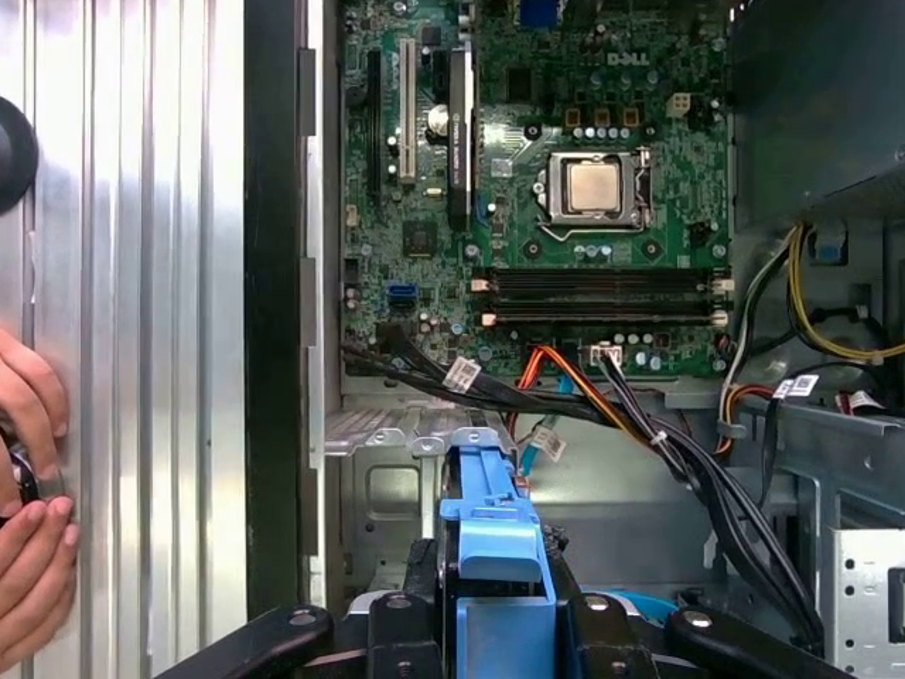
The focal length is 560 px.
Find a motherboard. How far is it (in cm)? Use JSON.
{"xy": [535, 144], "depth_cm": 35.1}
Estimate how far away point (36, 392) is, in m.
0.351
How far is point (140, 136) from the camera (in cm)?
37.1
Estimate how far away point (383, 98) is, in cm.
34.8
